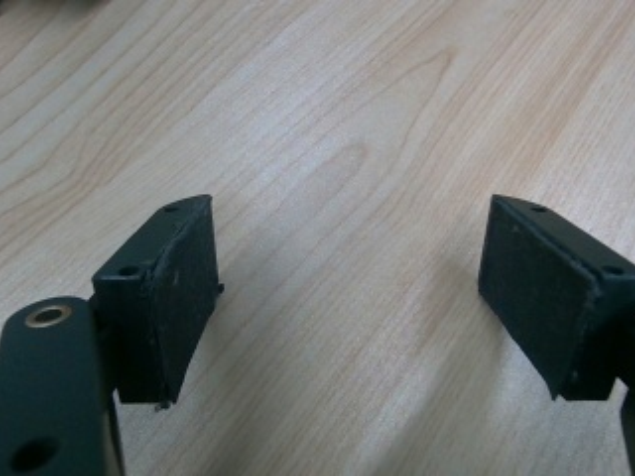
* **point (534, 312) or point (0, 238) nearer camera:** Point (534, 312).
* **point (94, 34) depth from viewpoint:** 14.3 cm.
* **point (364, 457)-to-point (544, 76) depth gap:** 4.7 cm.
* **point (330, 338) distance to camera:** 10.0 cm.
* **point (0, 238)–point (94, 34) distance:** 7.6 cm.
* **point (199, 403) range from camera:** 9.4 cm.
* **real distance point (199, 403) to point (364, 457):** 3.7 cm.
